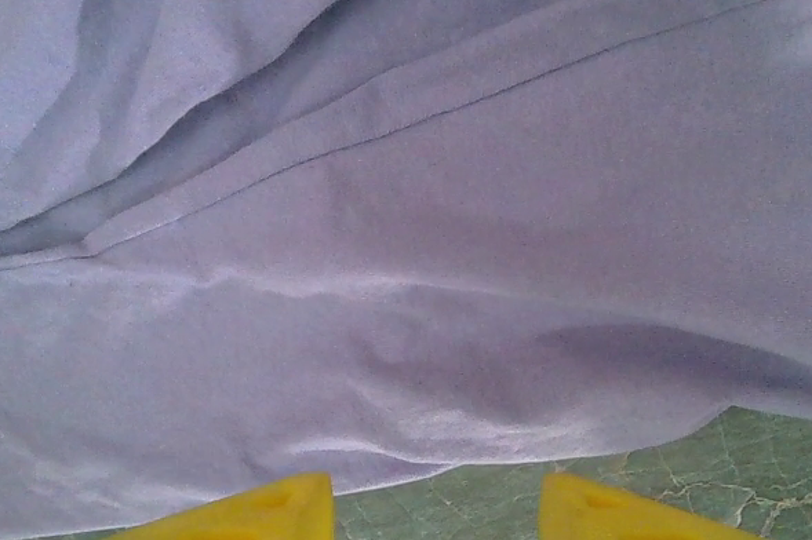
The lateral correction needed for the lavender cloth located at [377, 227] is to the left.
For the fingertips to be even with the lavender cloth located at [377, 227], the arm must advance 8.2 cm.
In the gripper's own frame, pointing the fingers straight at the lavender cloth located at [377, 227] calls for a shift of 1.8 cm left and 2.1 cm up.
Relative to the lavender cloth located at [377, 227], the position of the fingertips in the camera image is lower.
